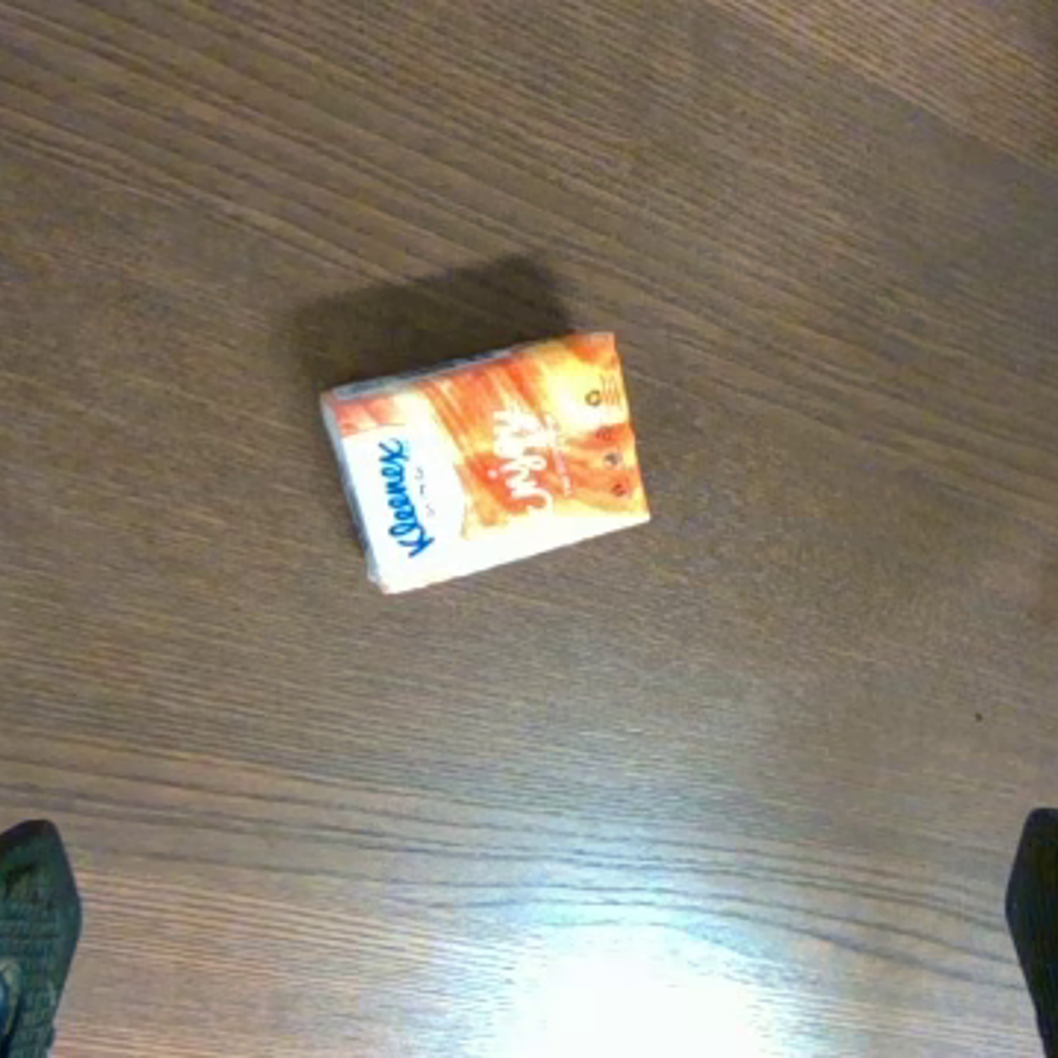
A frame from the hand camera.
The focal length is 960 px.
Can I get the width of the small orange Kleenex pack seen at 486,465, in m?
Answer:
0.051
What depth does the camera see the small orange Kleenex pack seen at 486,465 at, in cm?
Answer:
24.1
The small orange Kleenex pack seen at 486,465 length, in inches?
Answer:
2.9
